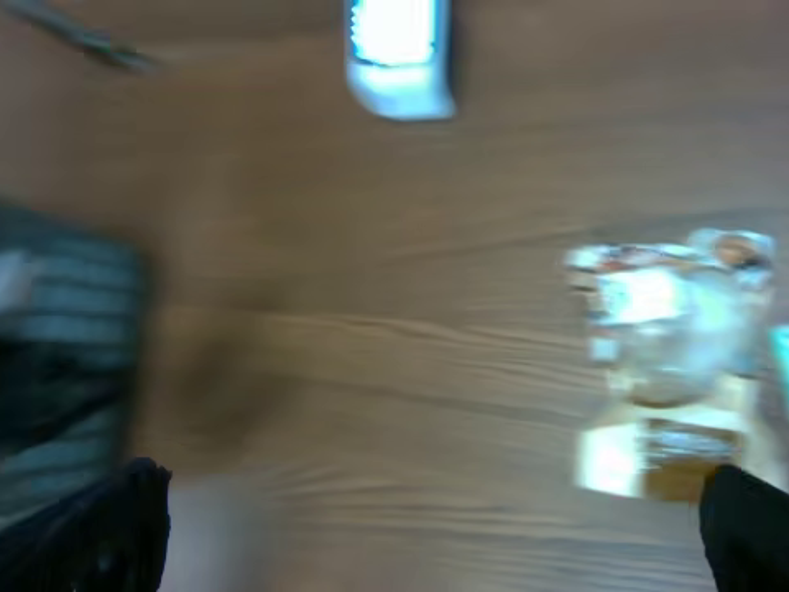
the snack bag at pixel x=666, y=321 less than 900mm from the end effector fingertips
Reply YES or NO.
YES
